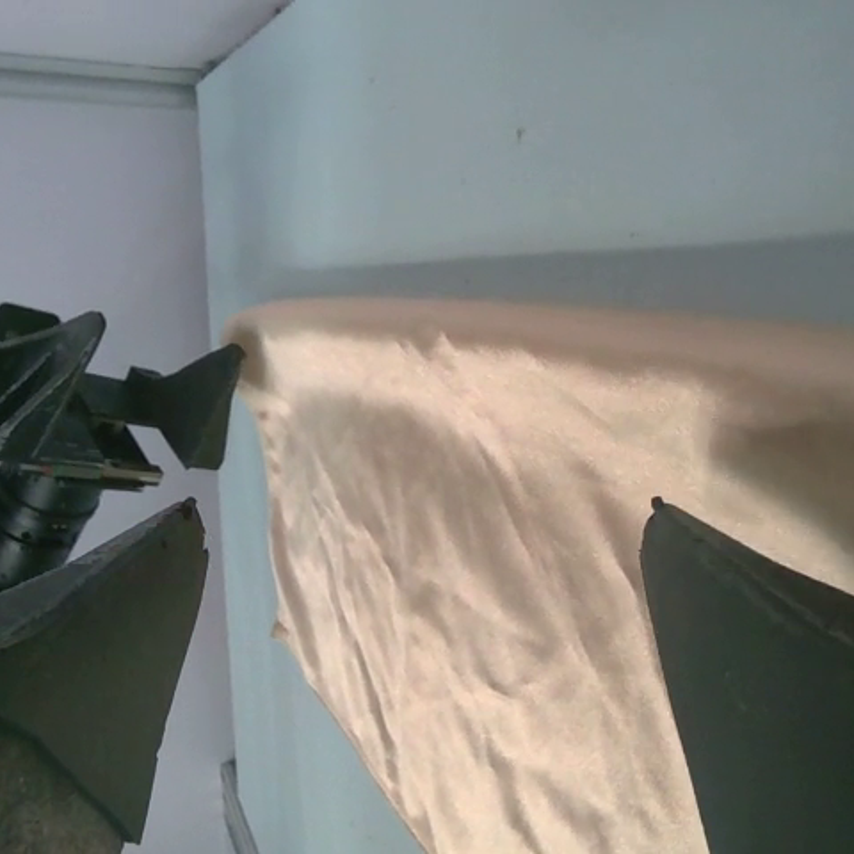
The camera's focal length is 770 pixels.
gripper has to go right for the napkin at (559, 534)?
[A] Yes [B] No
[A]
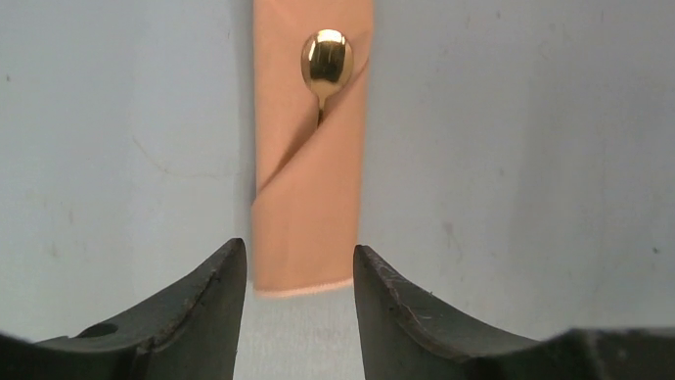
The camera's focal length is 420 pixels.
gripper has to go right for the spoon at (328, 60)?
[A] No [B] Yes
[B]
